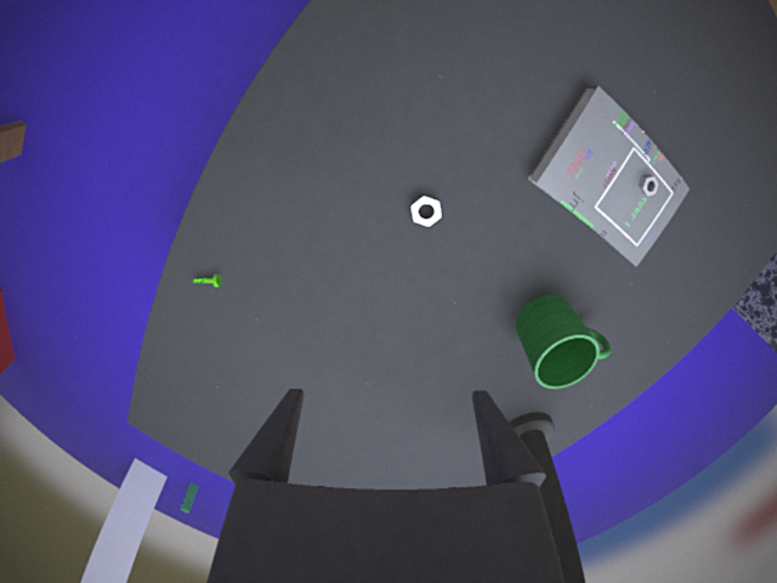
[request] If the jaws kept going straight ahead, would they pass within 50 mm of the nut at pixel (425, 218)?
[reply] yes
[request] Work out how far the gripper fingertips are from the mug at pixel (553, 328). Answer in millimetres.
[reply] 259 mm
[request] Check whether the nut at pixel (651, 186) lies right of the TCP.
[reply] yes
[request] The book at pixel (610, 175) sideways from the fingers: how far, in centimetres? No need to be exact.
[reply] right by 22 cm
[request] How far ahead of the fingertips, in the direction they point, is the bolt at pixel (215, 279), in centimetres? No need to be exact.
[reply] 22 cm
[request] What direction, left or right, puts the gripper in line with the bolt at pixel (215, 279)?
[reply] left
